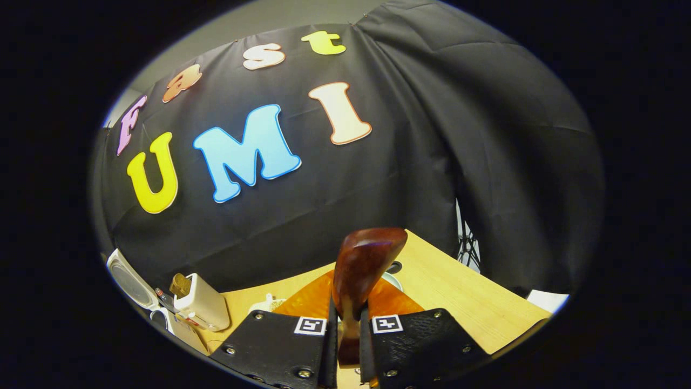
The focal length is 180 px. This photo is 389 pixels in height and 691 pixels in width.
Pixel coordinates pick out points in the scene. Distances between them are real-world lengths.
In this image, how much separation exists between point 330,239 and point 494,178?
685 mm

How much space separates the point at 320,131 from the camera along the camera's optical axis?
582 mm

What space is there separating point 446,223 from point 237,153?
89.7 centimetres

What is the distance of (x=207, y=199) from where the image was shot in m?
0.48

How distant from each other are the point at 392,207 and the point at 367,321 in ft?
2.07

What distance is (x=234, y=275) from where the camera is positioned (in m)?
0.55

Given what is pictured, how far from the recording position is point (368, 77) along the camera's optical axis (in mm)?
585

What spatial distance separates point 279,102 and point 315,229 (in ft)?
1.82

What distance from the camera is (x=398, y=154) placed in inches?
25.41

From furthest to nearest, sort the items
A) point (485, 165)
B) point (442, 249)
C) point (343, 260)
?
1. point (442, 249)
2. point (485, 165)
3. point (343, 260)

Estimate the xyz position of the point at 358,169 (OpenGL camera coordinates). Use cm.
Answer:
(4.2, 12.1, -62.9)

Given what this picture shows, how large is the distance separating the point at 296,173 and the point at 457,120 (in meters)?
0.65

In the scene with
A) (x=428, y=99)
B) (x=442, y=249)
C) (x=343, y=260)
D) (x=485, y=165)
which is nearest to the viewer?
(x=343, y=260)

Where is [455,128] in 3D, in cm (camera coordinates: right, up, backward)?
(41.5, 30.2, -52.3)

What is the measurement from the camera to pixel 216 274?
51.9 centimetres

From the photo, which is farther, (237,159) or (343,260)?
(237,159)

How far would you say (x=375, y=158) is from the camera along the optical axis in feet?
2.08

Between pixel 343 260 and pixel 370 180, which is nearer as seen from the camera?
pixel 343 260

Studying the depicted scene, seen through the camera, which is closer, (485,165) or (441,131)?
(485,165)

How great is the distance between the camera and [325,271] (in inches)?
20.45

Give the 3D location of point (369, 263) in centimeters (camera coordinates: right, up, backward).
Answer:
(0.9, -3.2, -7.0)

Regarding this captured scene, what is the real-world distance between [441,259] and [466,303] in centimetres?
18.2

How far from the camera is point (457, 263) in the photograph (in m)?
0.37
